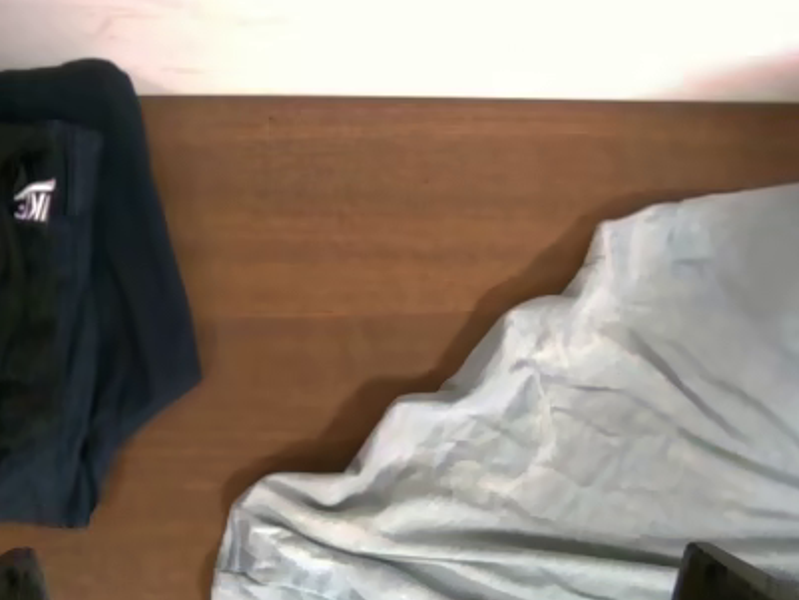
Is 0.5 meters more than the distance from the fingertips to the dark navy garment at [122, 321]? Yep.
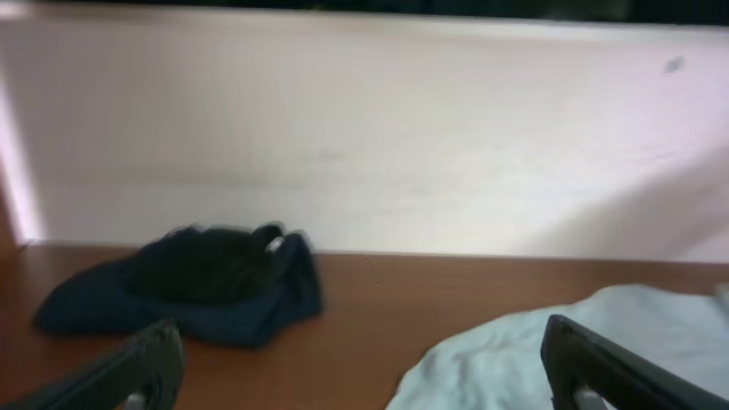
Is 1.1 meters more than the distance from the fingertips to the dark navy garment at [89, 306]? Yep.
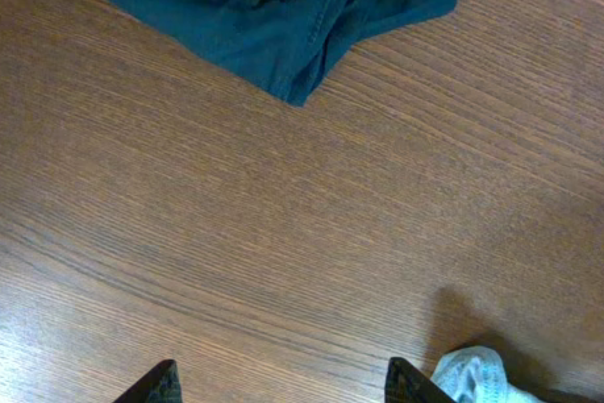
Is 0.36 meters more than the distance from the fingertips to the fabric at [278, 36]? Yep.
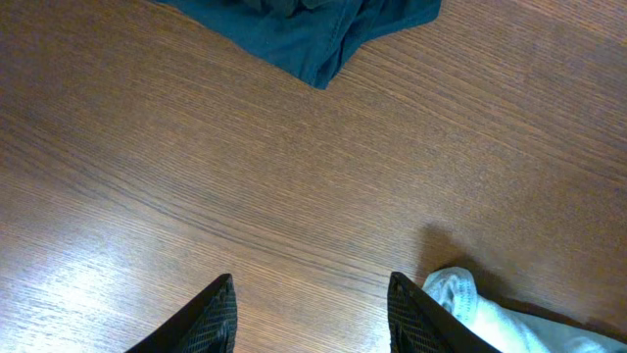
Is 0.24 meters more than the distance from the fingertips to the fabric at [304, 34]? Yep.
